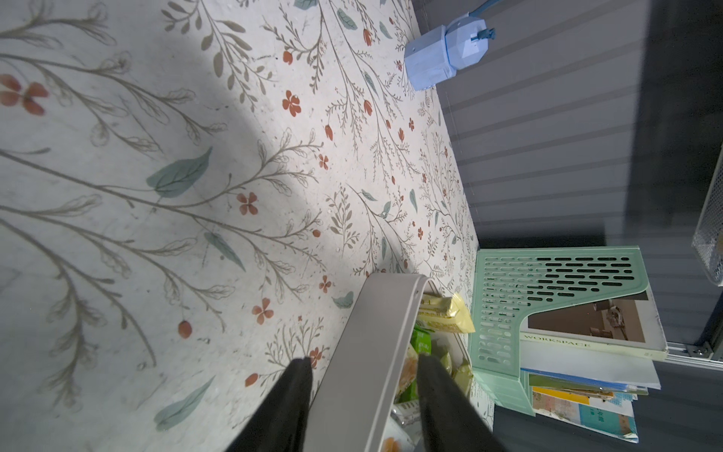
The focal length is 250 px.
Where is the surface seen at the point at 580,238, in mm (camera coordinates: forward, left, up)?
(558, -485, -25)

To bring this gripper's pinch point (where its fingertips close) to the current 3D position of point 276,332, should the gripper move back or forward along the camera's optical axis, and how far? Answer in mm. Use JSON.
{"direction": "forward", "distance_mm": 68}

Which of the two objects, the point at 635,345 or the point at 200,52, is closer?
the point at 200,52

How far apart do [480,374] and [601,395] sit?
9.30 inches

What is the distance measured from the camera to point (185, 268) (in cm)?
12.5

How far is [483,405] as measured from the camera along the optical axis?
57.9 cm

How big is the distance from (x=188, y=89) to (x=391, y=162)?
8.35 inches

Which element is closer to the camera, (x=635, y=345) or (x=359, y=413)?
(x=359, y=413)

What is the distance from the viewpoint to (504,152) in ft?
1.659

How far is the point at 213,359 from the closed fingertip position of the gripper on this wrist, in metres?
0.087

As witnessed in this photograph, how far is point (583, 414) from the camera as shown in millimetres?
570

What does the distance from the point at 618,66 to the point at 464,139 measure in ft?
0.747

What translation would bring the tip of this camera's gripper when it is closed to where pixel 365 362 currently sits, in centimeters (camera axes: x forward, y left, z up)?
(9.1, -0.3, -4.3)

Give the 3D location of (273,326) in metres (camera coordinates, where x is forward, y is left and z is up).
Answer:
(0.162, 0.056, -0.060)

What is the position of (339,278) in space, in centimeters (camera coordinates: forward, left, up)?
(21.5, 1.8, -4.2)

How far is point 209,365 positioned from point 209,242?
6.0cm

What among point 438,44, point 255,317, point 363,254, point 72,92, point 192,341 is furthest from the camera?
point 438,44

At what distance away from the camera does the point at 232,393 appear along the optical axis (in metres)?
0.139

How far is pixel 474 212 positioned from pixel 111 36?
0.645 meters

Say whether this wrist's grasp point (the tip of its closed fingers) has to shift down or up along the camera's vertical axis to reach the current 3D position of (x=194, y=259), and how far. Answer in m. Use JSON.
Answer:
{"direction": "up", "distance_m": 0.034}

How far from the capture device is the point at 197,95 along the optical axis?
134 mm

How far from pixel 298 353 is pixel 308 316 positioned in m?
0.024

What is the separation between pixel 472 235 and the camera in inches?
23.29

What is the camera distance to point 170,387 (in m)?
0.117

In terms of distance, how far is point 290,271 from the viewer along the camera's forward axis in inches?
6.88

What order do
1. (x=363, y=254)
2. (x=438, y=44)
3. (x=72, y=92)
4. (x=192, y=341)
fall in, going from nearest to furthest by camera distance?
1. (x=72, y=92)
2. (x=192, y=341)
3. (x=363, y=254)
4. (x=438, y=44)

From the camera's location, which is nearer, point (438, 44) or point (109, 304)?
point (109, 304)
